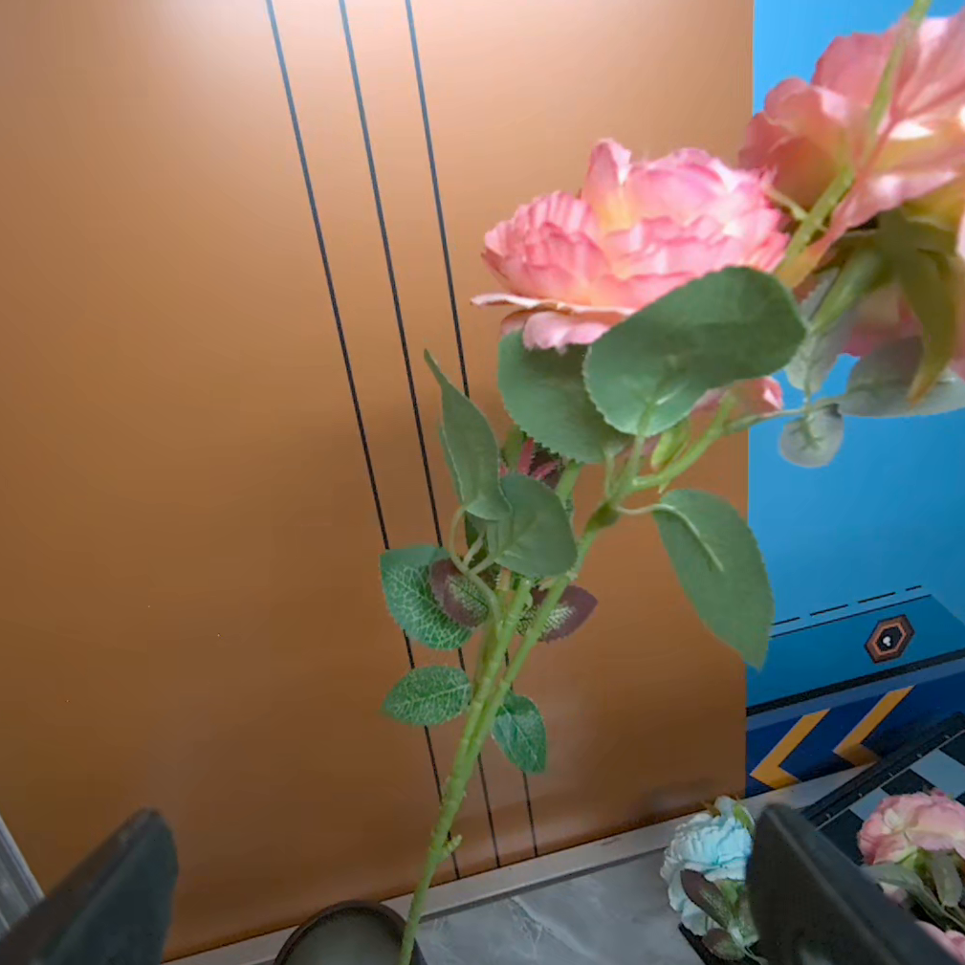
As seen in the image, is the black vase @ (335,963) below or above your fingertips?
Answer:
Below
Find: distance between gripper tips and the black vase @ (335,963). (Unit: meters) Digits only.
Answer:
0.264
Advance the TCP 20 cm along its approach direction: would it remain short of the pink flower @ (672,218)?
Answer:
No
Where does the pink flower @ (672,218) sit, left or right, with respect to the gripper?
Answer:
right
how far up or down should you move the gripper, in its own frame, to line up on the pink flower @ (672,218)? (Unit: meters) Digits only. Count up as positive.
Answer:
0.073
